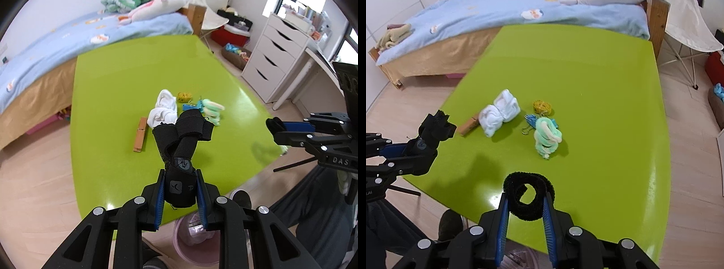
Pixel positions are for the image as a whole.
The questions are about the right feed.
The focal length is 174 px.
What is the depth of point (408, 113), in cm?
103.4
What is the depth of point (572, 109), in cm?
26.7
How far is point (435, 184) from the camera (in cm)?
25.0
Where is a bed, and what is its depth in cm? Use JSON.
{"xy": [496, 15], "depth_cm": 50.9}
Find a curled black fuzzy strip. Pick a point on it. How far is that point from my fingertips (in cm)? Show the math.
Where the fingertips would meet: at (525, 203), depth ~ 12.9 cm
Curled black fuzzy strip: at (528, 208), depth ~ 12.6 cm
Ahead = object depth - fingertip depth = 12.6 - 12.9 = -0.3 cm
Right of the fingertips ~ 0.2 cm
Down from the fingertips ~ 0.3 cm
Distance = sqrt(ahead**2 + right**2 + down**2) = sqrt((-0.3)**2 + 0.2**2 + 0.3**2) = 0.5 cm
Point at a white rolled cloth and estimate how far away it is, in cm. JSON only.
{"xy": [499, 112], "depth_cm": 24.9}
